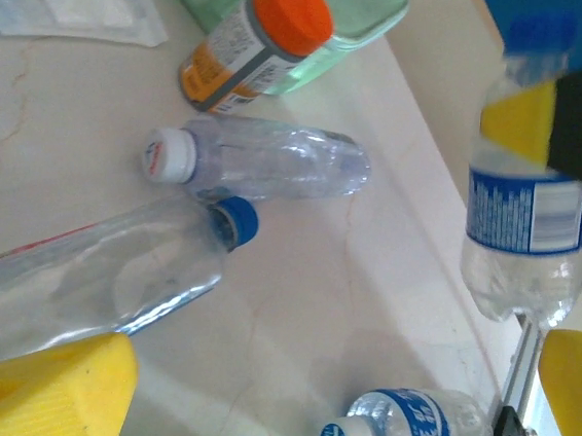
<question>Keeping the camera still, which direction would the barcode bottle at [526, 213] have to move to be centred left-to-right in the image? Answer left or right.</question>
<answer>left</answer>
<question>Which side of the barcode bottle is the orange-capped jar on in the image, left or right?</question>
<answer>left</answer>
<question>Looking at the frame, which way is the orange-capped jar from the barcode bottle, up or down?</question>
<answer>up</answer>
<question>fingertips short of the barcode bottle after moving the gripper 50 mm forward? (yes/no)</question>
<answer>Yes.</answer>
